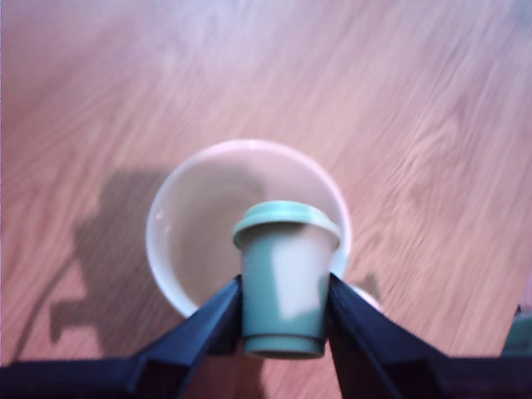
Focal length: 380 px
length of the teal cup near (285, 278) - 4.5cm
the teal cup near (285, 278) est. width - 2.6cm
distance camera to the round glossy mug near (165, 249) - 15.3cm
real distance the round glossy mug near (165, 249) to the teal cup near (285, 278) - 6.7cm
